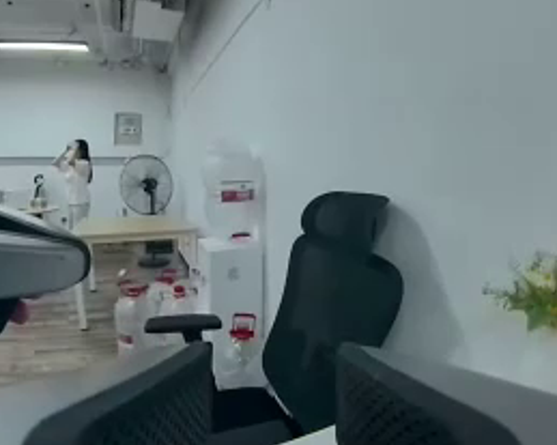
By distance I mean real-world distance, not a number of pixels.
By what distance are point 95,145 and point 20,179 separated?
148.9 cm

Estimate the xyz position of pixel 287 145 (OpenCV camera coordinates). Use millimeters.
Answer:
(38, -341, 1403)

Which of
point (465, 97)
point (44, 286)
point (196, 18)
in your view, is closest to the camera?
point (44, 286)

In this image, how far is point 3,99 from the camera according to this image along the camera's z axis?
4.379 m

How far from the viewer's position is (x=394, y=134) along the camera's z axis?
2.652 feet

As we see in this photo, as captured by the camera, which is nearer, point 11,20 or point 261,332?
point 261,332

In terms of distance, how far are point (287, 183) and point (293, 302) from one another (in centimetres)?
56.3

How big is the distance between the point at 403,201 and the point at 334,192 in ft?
0.862

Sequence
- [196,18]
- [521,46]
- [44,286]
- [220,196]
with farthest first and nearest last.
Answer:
[196,18]
[220,196]
[521,46]
[44,286]

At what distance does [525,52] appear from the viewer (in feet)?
1.511

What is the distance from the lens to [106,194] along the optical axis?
5.459 metres

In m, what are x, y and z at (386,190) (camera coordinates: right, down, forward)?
(0.295, -0.086, 0.864)

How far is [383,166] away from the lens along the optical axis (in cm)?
86.0

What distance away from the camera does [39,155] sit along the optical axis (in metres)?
4.854

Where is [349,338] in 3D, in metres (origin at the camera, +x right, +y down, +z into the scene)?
(0.174, 0.289, 0.782)

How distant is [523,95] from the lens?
0.484m

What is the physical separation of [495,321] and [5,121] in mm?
6739

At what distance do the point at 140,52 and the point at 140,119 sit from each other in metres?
1.199

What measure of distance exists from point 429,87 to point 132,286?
77.27 inches

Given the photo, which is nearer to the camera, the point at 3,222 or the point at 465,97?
the point at 3,222

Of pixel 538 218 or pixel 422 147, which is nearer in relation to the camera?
pixel 538 218

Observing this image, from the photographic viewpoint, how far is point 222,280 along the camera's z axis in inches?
64.76

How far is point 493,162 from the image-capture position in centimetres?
56.3
